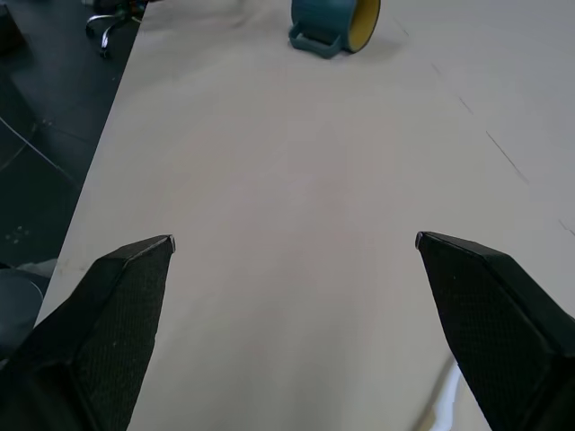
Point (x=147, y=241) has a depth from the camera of 9 cm.
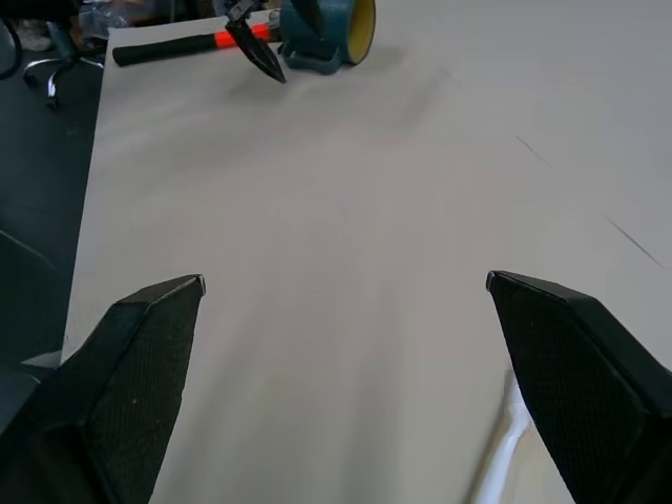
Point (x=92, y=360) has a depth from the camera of 6 cm.
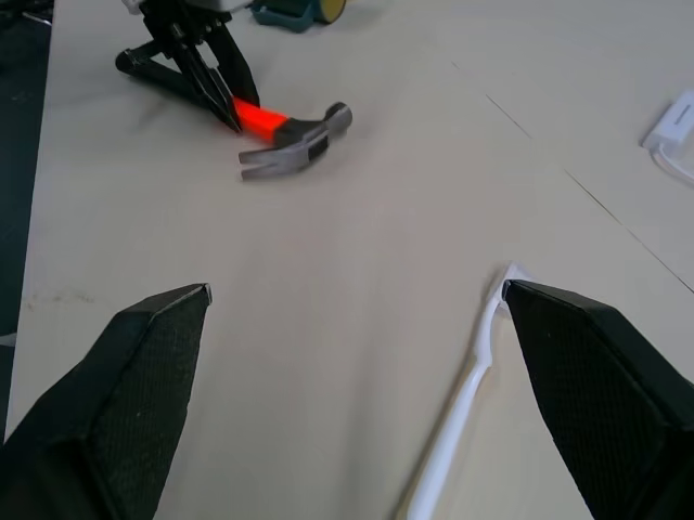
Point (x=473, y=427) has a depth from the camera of 20 cm.
